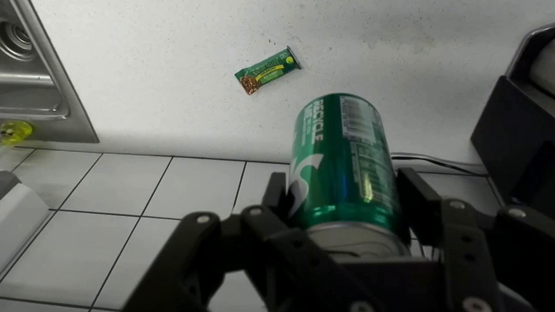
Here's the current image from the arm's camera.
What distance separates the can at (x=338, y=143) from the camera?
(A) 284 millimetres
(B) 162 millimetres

(B)

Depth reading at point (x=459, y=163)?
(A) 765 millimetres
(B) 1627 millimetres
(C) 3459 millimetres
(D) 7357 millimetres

(A)

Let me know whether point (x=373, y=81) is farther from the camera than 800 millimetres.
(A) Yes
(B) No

(B)

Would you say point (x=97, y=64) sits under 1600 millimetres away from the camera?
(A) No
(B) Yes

(B)

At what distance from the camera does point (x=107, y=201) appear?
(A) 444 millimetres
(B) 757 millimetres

(B)

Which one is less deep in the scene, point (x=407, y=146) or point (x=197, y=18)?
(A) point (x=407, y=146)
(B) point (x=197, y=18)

(B)

